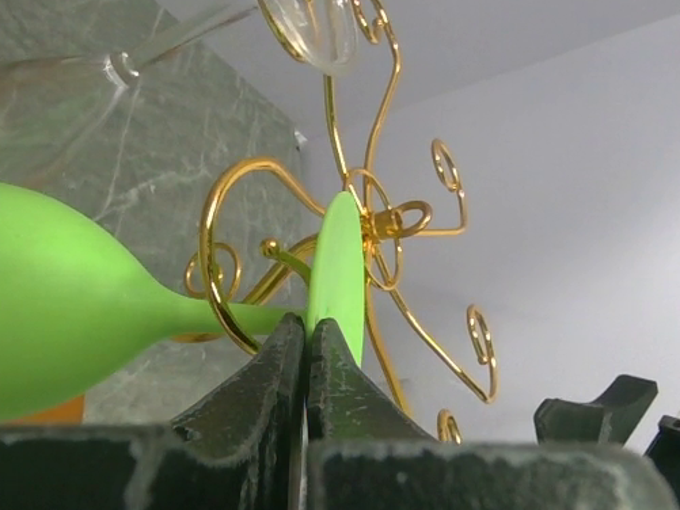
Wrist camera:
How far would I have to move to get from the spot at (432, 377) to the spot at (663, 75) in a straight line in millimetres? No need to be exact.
534 mm
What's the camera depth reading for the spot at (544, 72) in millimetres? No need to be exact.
894 mm
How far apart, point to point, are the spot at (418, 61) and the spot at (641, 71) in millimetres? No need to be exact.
315 mm
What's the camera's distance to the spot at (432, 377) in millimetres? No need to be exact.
846 mm
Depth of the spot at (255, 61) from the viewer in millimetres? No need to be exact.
840 mm
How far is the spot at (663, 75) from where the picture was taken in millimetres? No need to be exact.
816 mm
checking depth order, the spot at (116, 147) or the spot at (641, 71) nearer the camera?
the spot at (116, 147)
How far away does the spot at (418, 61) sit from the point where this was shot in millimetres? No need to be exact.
874 mm
